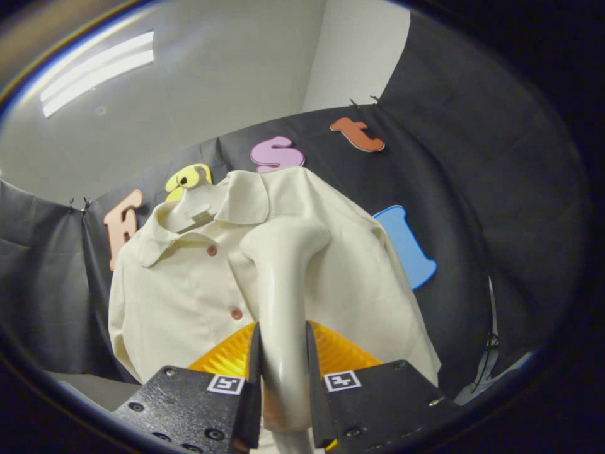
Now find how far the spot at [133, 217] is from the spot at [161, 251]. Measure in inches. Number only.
22.8
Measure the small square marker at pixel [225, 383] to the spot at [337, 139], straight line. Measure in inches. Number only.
37.2
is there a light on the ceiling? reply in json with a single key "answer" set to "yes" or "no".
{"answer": "yes"}
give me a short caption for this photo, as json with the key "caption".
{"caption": "a gripper holding a cream handle in front of a button-up shirt, with colorful letters on a black curtain"}
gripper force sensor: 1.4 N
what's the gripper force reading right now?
1.4 N
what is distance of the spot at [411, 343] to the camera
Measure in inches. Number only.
7.2
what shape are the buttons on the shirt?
round
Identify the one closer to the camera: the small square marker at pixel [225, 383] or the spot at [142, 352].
small square marker at pixel [225, 383]
